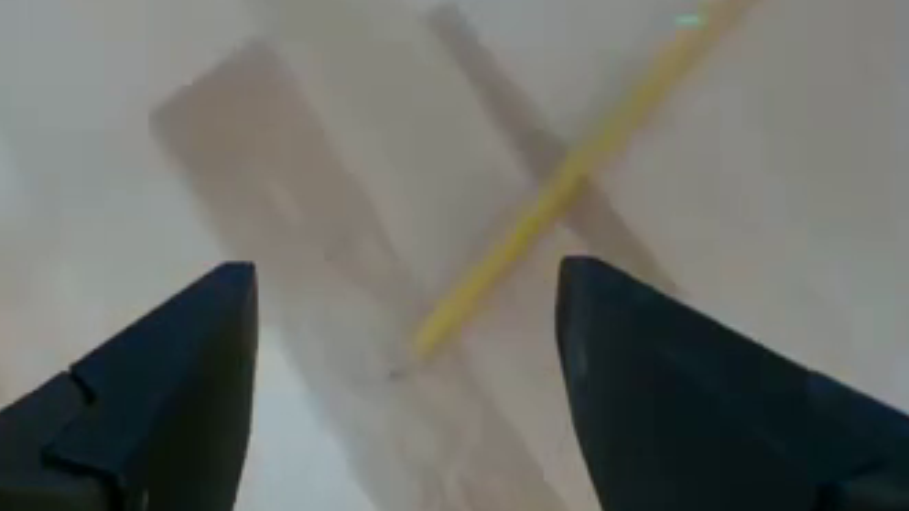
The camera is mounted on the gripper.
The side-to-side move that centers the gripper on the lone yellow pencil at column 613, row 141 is 7.0 cm to the right.
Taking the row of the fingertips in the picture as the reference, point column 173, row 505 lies below it.
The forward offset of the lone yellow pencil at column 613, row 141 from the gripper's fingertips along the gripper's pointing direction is 14.3 cm.
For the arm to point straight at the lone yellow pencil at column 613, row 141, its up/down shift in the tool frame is 2.9 cm down.
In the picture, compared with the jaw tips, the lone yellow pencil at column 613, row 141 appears higher.
